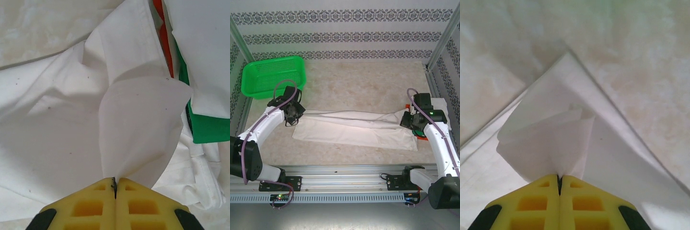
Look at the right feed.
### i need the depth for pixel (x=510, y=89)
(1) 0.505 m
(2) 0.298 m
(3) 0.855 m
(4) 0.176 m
(4) 0.176 m

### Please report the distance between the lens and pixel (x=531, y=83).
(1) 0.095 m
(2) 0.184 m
(2) 0.184 m

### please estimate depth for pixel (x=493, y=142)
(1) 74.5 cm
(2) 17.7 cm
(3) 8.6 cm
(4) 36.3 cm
(2) 17.7 cm

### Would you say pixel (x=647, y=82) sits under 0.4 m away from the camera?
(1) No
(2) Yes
(2) Yes

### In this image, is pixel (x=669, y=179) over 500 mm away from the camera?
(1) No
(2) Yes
(1) No

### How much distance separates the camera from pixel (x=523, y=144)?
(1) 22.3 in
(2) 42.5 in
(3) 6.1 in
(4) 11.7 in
(3) 6.1 in

